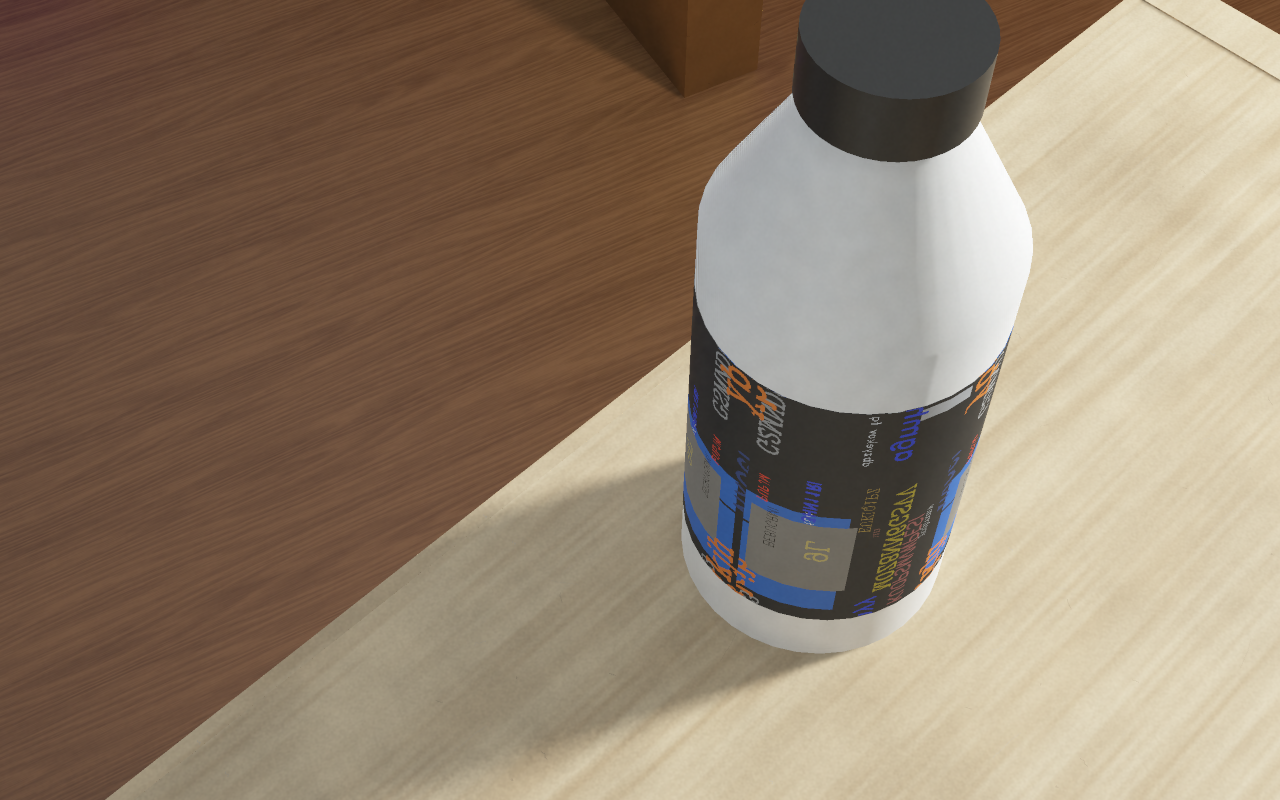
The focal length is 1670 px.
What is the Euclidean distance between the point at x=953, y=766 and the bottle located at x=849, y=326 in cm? 12 centimeters
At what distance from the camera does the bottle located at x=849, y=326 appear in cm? 27 centimeters
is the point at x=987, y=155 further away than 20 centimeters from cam Yes
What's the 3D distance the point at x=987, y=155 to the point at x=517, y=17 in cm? 209 centimeters
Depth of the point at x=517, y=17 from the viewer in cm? 229 centimeters
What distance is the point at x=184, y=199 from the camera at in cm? 209 centimeters
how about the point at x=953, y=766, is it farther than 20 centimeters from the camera Yes
